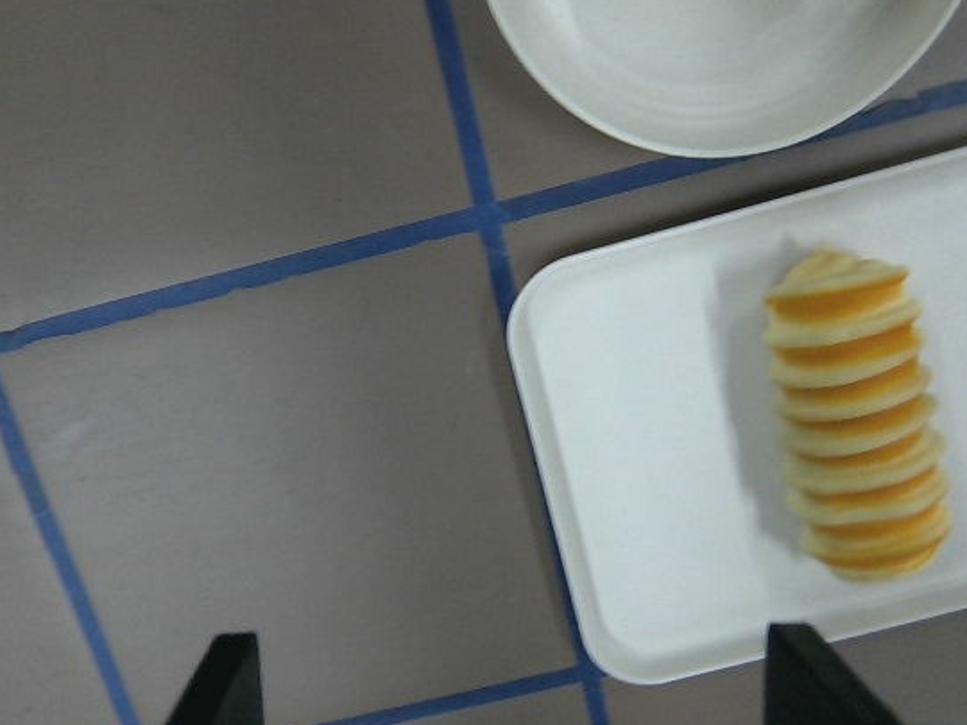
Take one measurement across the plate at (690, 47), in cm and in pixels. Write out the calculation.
Real size ≈ 16.7 cm
Edge pixels: (505, 37), (935, 37)
Size in pixels = 935 - 505 = 430 px
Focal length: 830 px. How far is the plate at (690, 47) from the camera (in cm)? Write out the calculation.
Distance = focal length × real size / size in pixels = 830 × 16.7 / 430 = 32.2 cm
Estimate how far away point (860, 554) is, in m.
0.367
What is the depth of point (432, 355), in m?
0.382
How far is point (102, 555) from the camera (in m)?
0.409
